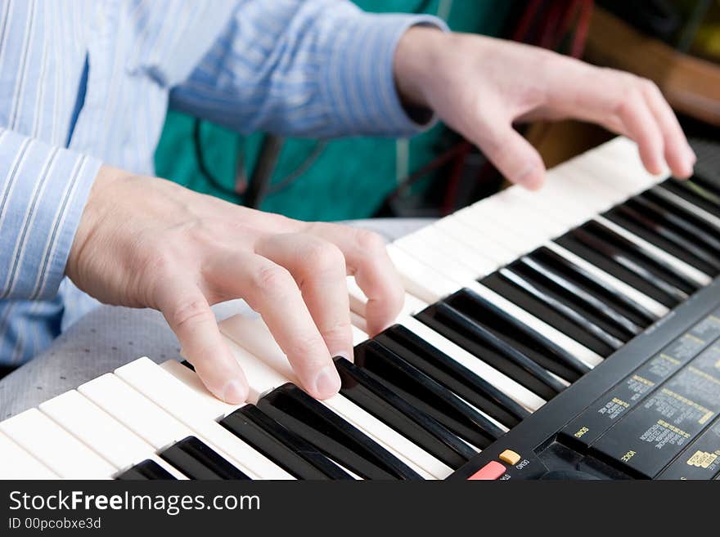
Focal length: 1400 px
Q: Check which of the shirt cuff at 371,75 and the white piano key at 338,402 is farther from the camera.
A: shirt cuff
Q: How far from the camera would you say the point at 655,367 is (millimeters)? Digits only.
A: 748
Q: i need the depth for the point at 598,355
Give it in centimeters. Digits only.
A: 75.7
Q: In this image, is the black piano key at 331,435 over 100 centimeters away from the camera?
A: no
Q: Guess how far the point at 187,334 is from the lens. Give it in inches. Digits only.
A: 26.2
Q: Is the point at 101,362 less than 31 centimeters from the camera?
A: no
